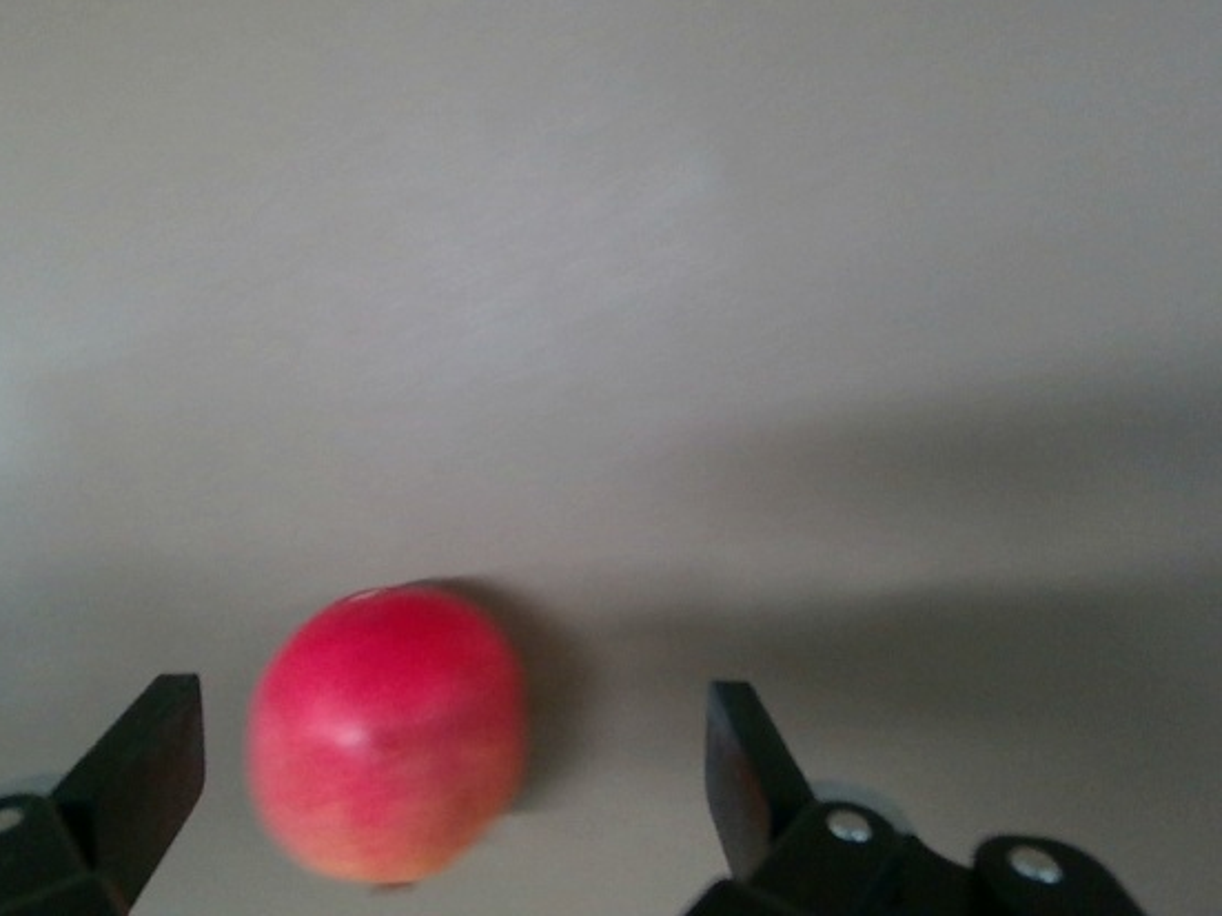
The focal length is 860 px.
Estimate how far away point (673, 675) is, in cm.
25.8
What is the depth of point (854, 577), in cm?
24.1
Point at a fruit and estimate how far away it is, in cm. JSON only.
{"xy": [389, 730], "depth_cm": 20.7}
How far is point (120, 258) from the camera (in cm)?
30.5
